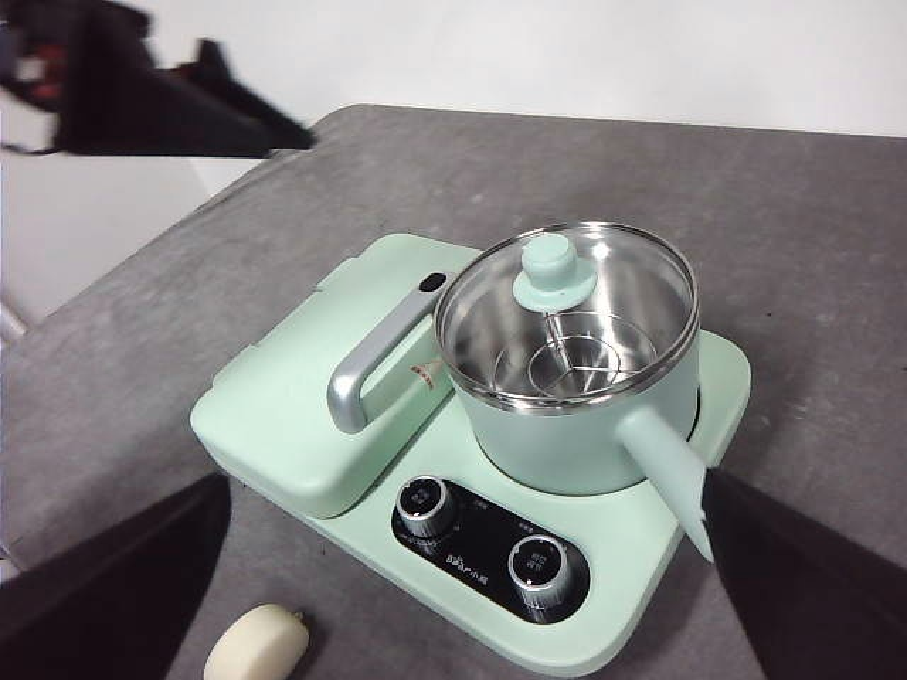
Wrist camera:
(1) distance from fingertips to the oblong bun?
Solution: 0.336 m.
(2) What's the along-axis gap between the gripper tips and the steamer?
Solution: 0.197 m.
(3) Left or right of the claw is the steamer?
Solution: Right.
